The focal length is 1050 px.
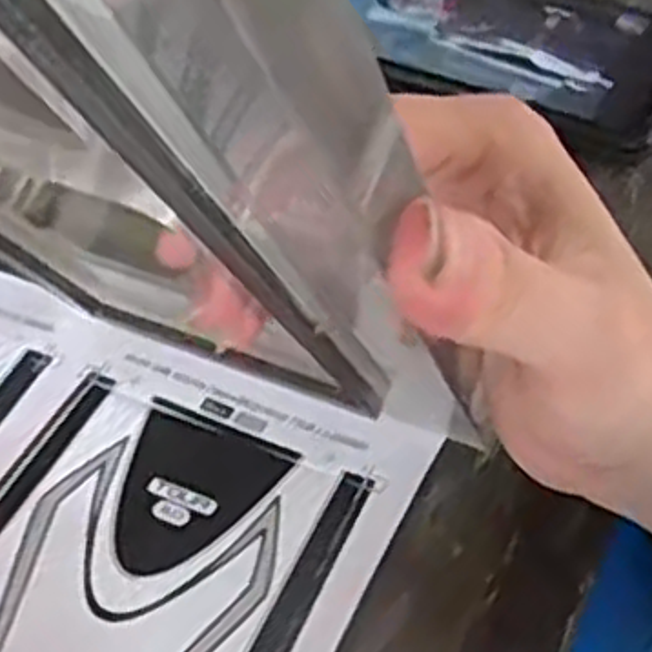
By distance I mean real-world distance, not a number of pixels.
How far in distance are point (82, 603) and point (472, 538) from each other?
10.7 cm

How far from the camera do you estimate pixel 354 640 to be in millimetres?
278

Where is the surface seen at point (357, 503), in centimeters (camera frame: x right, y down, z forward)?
(0.9, 5.1, 30.4)

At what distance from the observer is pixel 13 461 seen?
1.069ft

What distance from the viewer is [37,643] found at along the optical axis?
0.943 ft

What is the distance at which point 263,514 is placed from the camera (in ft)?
1.00

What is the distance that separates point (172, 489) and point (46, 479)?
0.04 meters

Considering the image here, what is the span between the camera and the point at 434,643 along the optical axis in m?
0.28

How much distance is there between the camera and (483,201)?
0.22m

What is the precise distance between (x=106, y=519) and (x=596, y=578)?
13.8cm

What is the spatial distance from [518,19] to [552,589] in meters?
0.24

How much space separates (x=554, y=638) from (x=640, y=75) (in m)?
0.22

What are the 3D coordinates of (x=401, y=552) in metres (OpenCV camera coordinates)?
(0.021, 0.063, 0.293)

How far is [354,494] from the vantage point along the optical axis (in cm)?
30.6

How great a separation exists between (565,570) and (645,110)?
0.601 feet

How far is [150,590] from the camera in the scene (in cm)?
29.3

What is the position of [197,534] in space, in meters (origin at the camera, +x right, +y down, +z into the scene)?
(-0.036, 0.059, 0.304)

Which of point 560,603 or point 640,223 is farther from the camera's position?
point 640,223

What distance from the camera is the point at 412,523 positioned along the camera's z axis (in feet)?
0.98
